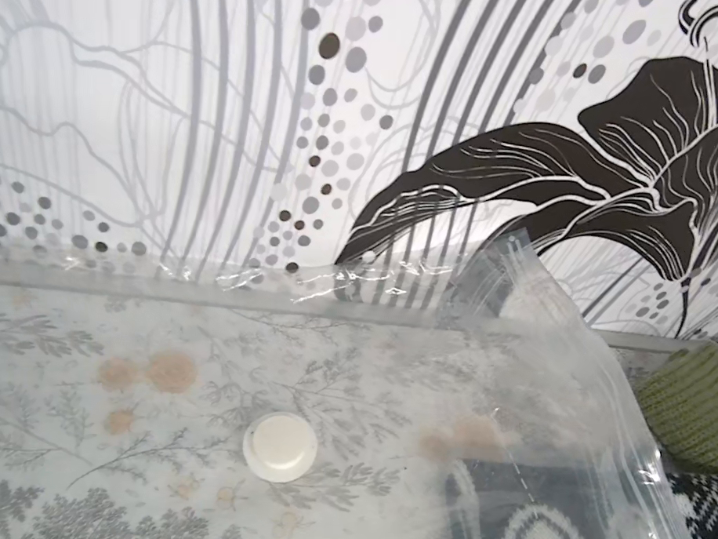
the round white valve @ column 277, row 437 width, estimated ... 2.0 inches.
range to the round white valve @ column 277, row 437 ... 15.1 inches.
